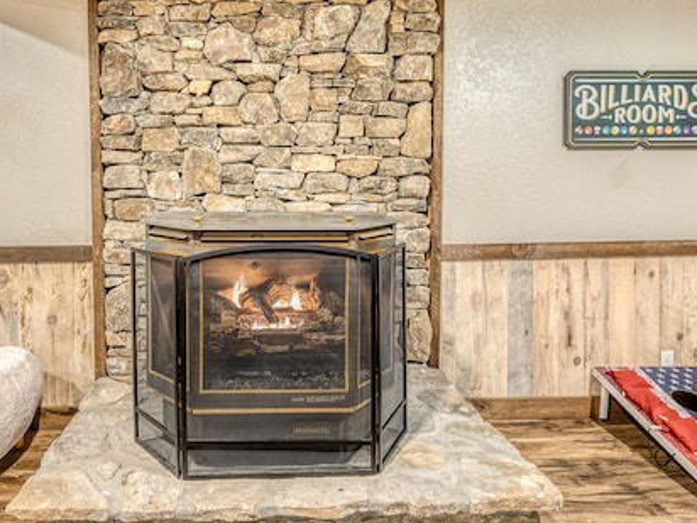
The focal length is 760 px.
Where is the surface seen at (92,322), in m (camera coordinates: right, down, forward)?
(-1.31, 0.31, 3.83)

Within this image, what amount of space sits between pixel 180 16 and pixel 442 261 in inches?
70.7

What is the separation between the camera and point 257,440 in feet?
8.52

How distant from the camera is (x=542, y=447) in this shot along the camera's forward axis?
3635 millimetres

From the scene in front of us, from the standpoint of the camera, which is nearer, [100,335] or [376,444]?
[376,444]

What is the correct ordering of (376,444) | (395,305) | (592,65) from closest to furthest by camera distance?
1. (376,444)
2. (395,305)
3. (592,65)

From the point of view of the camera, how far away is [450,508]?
7.85ft

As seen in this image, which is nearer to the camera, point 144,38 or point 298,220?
point 298,220

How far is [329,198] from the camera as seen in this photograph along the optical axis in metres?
3.84

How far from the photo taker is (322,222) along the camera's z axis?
2.79 m

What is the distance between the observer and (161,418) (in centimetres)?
284

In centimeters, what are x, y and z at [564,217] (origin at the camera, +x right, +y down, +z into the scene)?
(113, -23, 401)

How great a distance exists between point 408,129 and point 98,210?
1.61 m

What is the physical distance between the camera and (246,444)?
8.50 ft

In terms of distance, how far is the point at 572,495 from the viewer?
3.10 metres

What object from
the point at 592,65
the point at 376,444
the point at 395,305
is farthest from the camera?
the point at 592,65

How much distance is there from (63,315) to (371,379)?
1963mm

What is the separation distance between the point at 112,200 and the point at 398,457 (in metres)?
2.00

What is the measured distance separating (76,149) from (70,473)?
183cm

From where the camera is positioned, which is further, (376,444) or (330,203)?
(330,203)

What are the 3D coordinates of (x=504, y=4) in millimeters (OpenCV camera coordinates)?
(794, -1307, 3895)

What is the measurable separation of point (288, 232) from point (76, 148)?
1.70 m

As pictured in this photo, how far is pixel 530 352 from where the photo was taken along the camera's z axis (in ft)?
13.2
